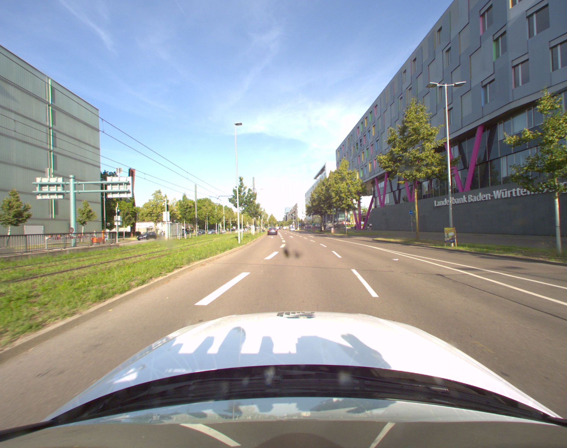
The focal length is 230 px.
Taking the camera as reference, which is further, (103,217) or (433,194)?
(103,217)

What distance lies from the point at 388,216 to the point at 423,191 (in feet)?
30.3

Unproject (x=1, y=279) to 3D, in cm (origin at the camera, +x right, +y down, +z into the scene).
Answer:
(-863, 169, 749)

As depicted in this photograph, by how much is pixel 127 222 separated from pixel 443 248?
54.4 metres

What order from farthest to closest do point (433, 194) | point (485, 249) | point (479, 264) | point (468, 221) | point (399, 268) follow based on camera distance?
point (433, 194)
point (468, 221)
point (485, 249)
point (479, 264)
point (399, 268)

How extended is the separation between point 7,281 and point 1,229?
121 feet

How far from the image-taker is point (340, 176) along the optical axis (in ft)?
124

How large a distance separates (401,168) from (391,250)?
31.1 feet

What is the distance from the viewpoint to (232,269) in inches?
313

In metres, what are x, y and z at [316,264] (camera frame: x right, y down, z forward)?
(1.25, 1.49, 8.54)

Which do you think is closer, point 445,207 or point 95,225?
point 445,207

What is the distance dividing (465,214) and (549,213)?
8390 millimetres

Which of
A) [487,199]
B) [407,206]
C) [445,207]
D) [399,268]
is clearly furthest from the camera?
[407,206]

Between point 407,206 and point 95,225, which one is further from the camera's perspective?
point 95,225

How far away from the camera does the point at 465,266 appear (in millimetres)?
7535

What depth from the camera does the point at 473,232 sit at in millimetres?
25487

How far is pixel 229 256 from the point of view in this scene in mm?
11282

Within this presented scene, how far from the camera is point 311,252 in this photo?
12.3 m

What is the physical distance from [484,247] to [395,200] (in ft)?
117

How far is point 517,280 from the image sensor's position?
5.59 meters

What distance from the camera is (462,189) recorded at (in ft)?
88.4

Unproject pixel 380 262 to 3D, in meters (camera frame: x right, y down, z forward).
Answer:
(3.75, 1.45, 8.72)

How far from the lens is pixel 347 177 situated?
122 ft
